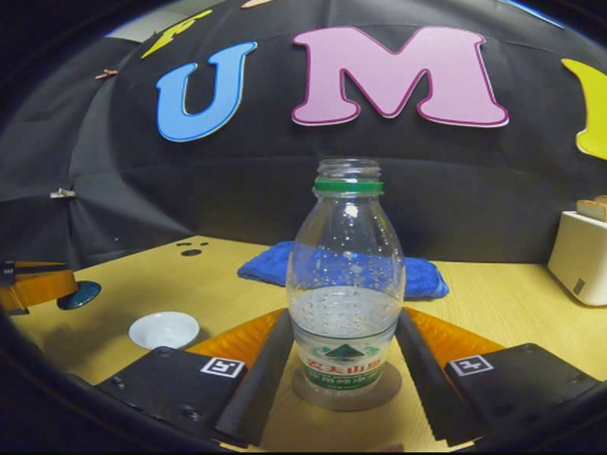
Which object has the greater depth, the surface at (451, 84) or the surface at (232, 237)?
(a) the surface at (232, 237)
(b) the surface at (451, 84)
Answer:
(a) the surface at (232, 237)
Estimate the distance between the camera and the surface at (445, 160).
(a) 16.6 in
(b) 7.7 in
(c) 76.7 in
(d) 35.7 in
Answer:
(a) 16.6 in
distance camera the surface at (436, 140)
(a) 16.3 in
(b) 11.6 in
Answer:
(a) 16.3 in
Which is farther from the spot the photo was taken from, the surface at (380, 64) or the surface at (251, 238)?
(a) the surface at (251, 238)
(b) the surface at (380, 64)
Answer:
(a) the surface at (251, 238)
